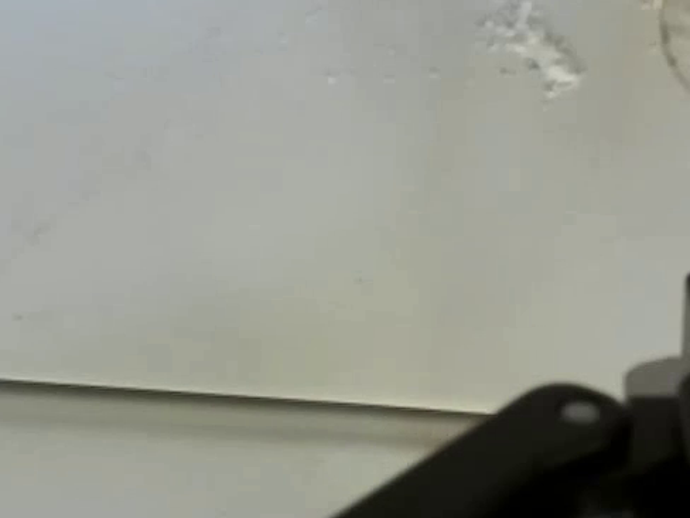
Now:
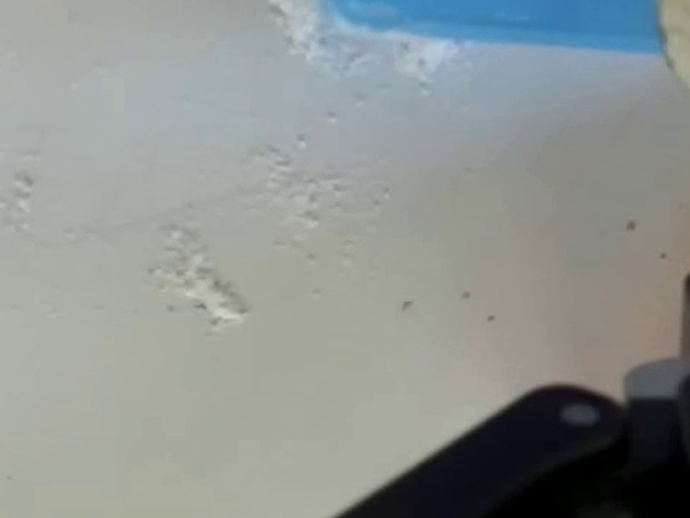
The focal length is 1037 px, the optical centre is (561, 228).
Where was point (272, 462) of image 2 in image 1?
[619, 264]
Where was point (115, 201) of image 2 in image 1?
out of view
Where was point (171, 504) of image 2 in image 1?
[519, 316]
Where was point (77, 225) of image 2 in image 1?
out of view
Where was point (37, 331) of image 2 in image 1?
[375, 101]
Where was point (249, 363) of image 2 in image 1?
[587, 137]
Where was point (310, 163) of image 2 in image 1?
out of view
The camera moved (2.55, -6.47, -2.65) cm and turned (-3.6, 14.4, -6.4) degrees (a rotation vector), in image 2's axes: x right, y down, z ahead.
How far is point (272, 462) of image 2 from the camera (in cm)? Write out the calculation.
Same point in image 1: (619, 264)
Lens distortion: small
With the camera's turn undone = (619, 264) rotated by (3.6, -14.4, 6.4) degrees = (355, 190)
Parallax in y = 190 - 462 = -272 px
Pixels from centre = 190 - 228 = -38 px
Depth = (focal length * move down - pixels from centre * move ahead) / parallax = (1037 * (-6.47) - (-38) * (-2.65)) / (-272) = (-6709.39 - 100.7) / (-272) = -6810.09 / (-272) = 25.0 cm
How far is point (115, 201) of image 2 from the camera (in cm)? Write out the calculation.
Same point in image 1: out of view, so can't triangulate
Depth by eye ≈ 20.4 cm
